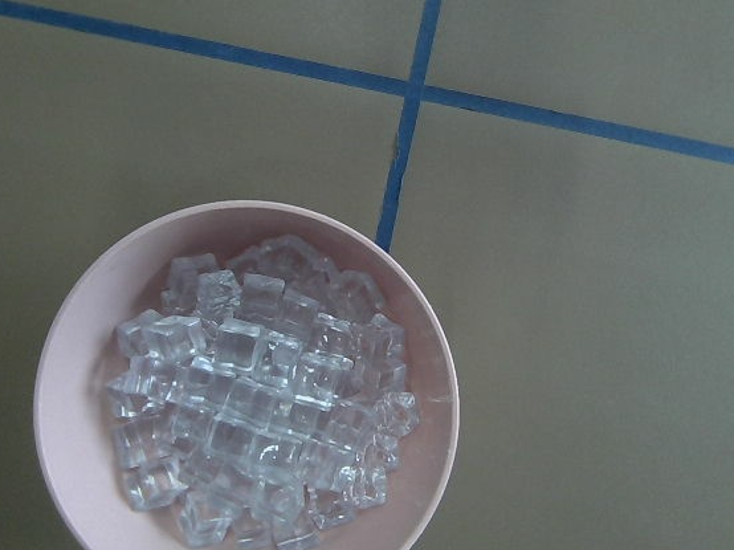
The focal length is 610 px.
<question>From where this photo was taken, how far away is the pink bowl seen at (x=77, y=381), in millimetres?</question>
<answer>315</answer>
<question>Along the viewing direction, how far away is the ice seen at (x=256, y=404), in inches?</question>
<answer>12.8</answer>
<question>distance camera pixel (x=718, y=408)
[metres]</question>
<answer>0.389</answer>
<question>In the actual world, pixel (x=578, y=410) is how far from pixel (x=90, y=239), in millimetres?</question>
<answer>327</answer>
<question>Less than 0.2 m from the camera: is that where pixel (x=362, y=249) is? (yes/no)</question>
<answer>No.</answer>
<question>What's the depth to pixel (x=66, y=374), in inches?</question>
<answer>12.0</answer>
